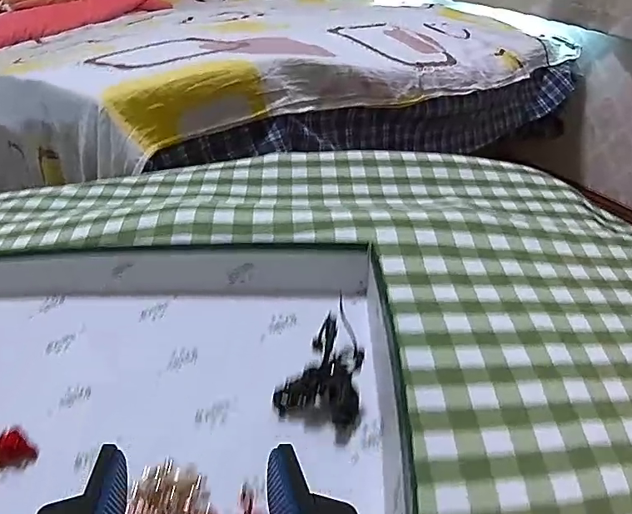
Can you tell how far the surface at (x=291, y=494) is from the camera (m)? 0.094 m.
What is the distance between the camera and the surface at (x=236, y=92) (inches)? 24.7 in.
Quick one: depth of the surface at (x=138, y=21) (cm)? 156.9 cm.
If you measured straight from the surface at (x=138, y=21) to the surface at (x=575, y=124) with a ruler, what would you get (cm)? 147.0 cm.
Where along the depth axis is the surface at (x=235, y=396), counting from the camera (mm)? 236 mm.
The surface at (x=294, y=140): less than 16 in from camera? No.
